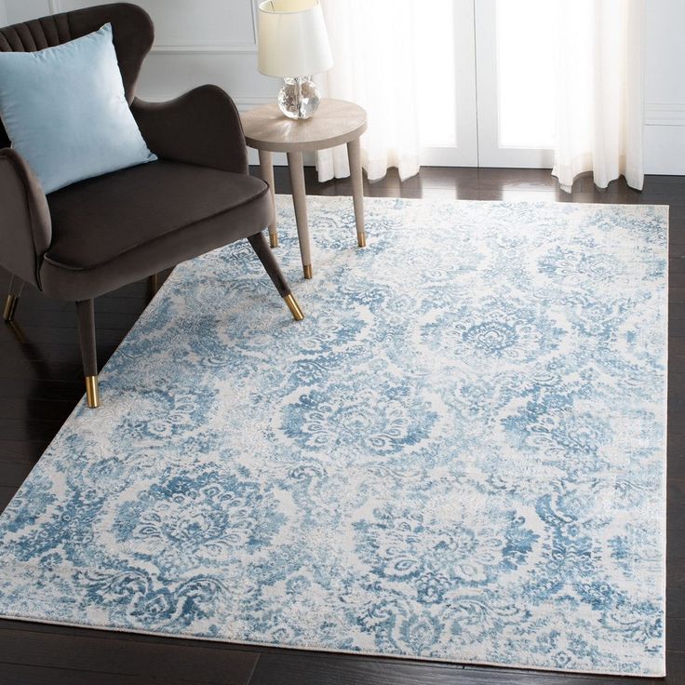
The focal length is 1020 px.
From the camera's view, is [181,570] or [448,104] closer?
[181,570]

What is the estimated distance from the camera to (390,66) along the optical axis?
3963mm

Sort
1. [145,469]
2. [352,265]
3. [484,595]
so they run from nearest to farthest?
[484,595]
[145,469]
[352,265]

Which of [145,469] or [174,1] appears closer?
[145,469]

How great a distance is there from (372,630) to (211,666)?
349mm

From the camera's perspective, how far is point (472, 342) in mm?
3098

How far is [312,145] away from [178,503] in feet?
4.26

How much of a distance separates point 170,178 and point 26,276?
0.55 m

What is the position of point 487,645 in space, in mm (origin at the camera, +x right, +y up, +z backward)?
(301, -631, -2123)

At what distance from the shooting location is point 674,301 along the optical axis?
3.22 metres

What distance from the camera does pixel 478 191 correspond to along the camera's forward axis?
13.3ft

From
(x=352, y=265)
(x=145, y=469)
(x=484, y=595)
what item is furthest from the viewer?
(x=352, y=265)

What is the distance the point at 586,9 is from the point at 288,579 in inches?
96.1

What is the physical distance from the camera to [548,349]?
304cm

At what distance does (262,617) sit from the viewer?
2.24m

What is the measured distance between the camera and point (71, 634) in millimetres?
2258

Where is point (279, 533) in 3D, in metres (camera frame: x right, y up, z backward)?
(-0.15, -0.46, -2.46)

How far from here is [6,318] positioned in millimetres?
3449

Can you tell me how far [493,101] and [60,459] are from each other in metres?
2.27

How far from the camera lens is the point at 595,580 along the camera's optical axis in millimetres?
2246

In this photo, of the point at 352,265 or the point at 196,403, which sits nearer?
the point at 196,403

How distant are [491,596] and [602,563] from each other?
0.27 metres

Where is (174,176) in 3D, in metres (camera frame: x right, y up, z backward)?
(-0.53, 0.52, -3.20)
